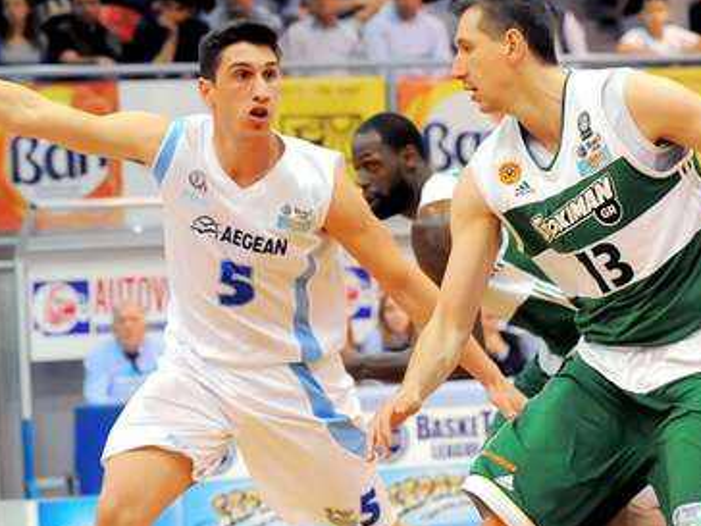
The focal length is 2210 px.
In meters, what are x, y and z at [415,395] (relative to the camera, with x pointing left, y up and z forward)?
(-0.17, -0.35, 5.89)

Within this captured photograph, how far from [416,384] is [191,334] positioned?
1189 mm

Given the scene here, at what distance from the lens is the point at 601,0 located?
722 inches

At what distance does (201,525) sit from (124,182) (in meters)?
2.89

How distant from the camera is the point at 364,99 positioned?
15.6 metres

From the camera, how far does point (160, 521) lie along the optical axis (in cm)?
1316

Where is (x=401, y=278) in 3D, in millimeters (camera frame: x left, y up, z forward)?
(-155, -47, 6718)

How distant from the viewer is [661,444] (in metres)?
5.94

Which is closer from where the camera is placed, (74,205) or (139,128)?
(139,128)

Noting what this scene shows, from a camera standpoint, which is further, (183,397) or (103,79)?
(103,79)

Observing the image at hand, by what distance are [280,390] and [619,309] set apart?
4.06ft

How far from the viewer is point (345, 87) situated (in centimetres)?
1560

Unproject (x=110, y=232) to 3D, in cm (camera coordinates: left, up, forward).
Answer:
(160, 21, 1479)

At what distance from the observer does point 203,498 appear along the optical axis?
525 inches

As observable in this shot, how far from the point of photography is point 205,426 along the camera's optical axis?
6.69m

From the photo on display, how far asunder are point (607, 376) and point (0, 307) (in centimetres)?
952

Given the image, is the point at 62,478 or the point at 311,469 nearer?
the point at 311,469

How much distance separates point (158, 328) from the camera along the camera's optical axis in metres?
14.7

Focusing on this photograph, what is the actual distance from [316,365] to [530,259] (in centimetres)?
78

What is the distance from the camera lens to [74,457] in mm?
14011

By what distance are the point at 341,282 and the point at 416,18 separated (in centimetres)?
959
